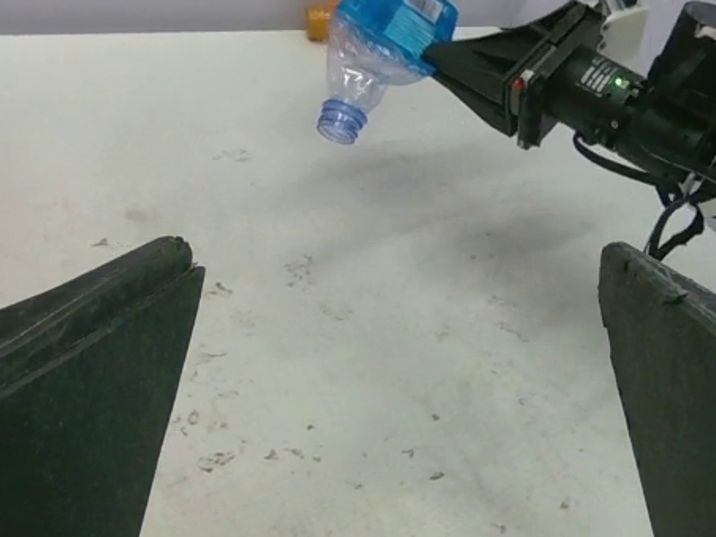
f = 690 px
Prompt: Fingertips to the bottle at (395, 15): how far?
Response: 38.7 centimeters.

